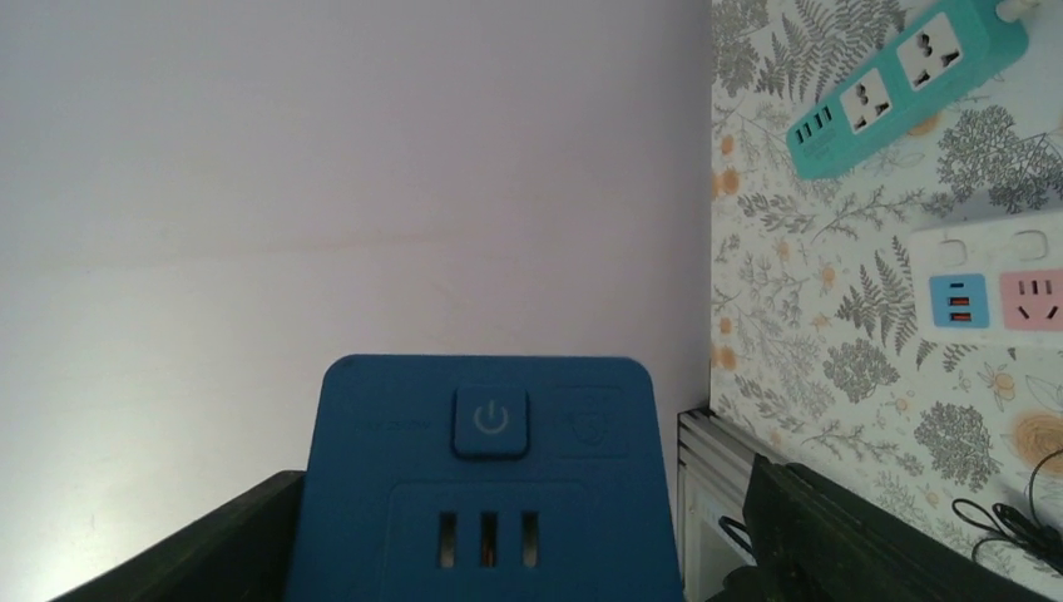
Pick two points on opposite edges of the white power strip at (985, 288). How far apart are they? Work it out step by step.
True size: about 7.6 cm
Endpoints: (985, 220), (985, 344)
Size in the image = 344 - 220 = 124 px
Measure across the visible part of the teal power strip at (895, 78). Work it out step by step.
True size: about 5.5 cm
Endpoints: (878, 53), (924, 120)
Size in the image = sqrt((924 - 878)^2 + (120 - 53)^2) = 81 px
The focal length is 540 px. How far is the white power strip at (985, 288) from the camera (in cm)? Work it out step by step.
Distance from the camera = focal length * true size / size in the image = 540 * 7.6 / 124 = 33.1 cm
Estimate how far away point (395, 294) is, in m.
0.595
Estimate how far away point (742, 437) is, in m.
0.634
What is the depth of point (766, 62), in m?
0.505
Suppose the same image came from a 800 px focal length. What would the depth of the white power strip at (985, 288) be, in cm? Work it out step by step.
Distance from the camera = focal length * true size / size in the image = 800 * 7.6 / 124 = 49.0 cm
